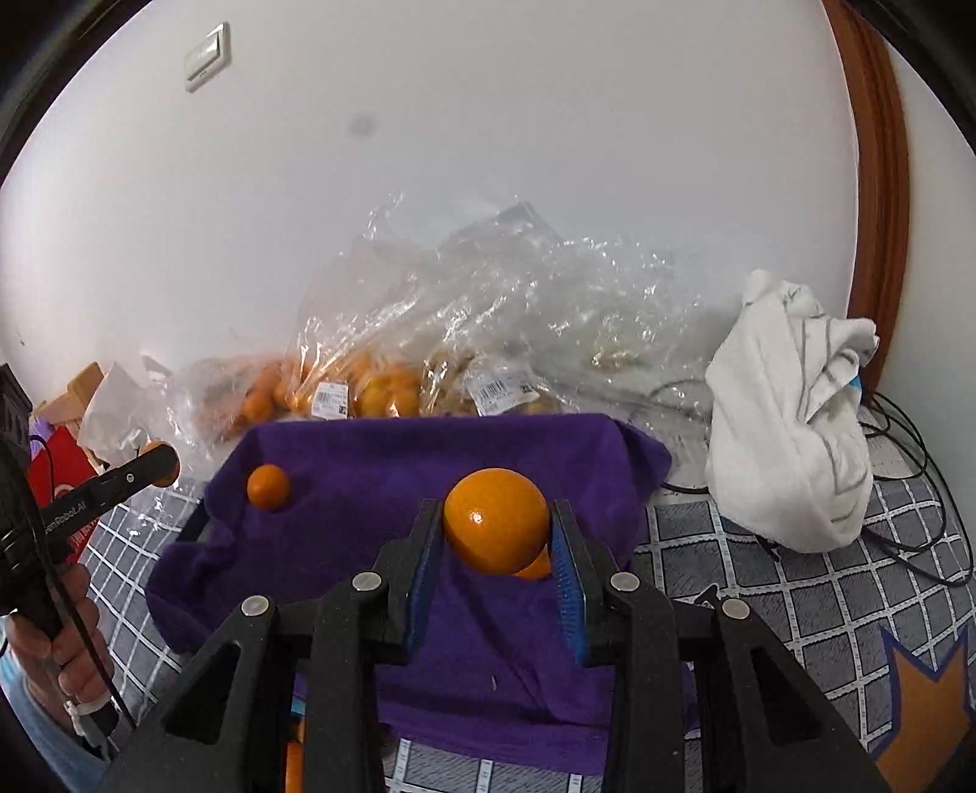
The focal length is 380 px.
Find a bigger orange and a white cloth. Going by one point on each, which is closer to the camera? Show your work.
Bigger orange: at (496, 516), depth ~ 10.3 cm
White cloth: at (787, 472), depth ~ 16.0 cm
Depths: 10.3 < 16.0
Closer to the camera: bigger orange
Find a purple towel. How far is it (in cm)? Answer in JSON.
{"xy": [496, 687], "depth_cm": 15.2}
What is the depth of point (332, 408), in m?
0.357
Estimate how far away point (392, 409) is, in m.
0.347
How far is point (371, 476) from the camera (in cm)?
29.0
